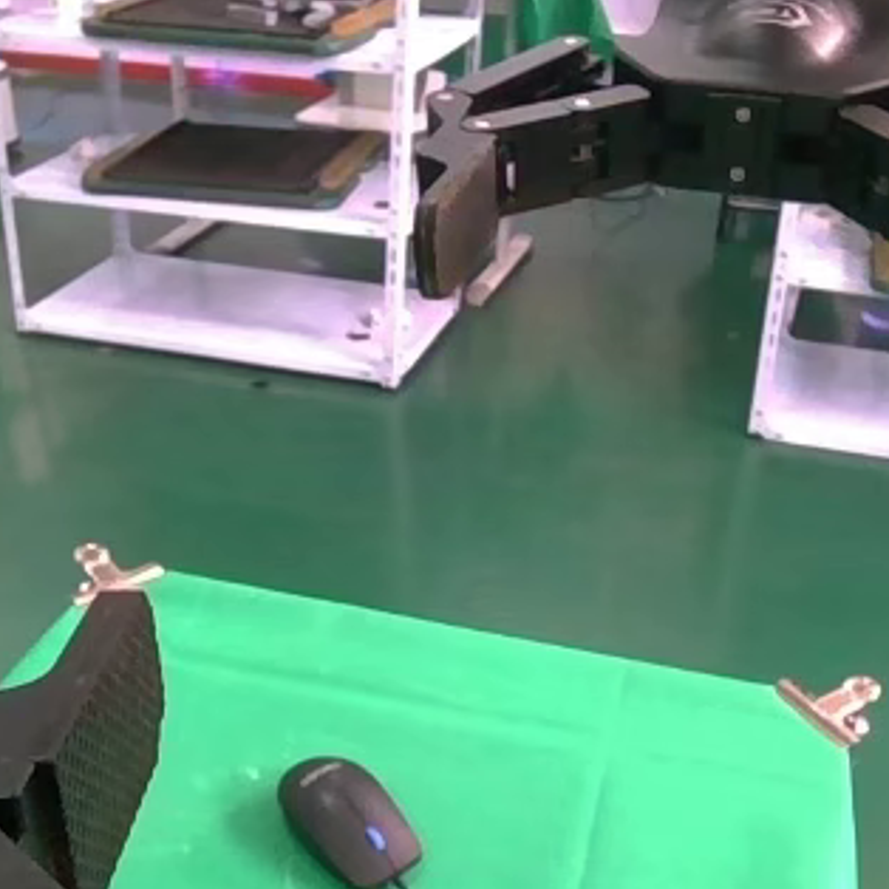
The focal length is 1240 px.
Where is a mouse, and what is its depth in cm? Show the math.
Position in the image: (349, 822)
Edges: (316, 853), (380, 788)
Size in the image = sqrt((380 - 316)^2 + (853 - 788)^2) = 91 px
Physical size: about 5.4 cm
Distance from the camera = focal length * physical size / size in the image = 1240 * 5.4 / 91 = 73.6 cm
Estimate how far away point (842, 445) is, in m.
2.45
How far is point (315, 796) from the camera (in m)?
0.76
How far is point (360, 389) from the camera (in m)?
2.61
